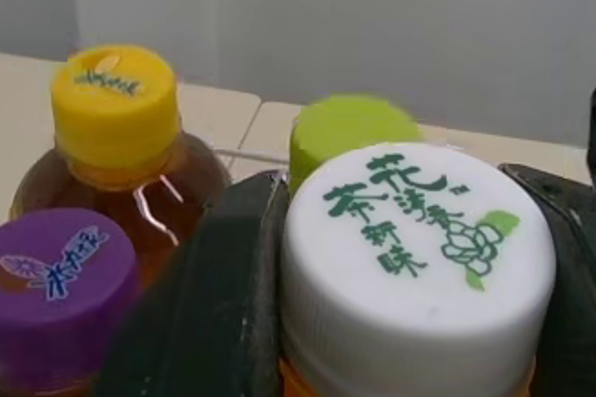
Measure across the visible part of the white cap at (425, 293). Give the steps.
Physical span ~ 2.8 cm
Edges: (283, 258), (541, 322)
Span in the image = sqrt((541 - 283)**2 + (322 - 258)**2) = 266 px
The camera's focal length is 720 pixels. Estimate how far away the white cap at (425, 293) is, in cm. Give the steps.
Distance from the camera = focal length * physical span / span in the image = 720 * 2.8 / 266 = 7.6 cm
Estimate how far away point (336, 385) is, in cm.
7.8
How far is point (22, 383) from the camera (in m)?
0.126
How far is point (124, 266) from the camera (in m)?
0.129
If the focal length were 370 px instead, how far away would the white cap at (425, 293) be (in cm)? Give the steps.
Distance from the camera = focal length * physical span / span in the image = 370 * 2.8 / 266 = 3.9 cm
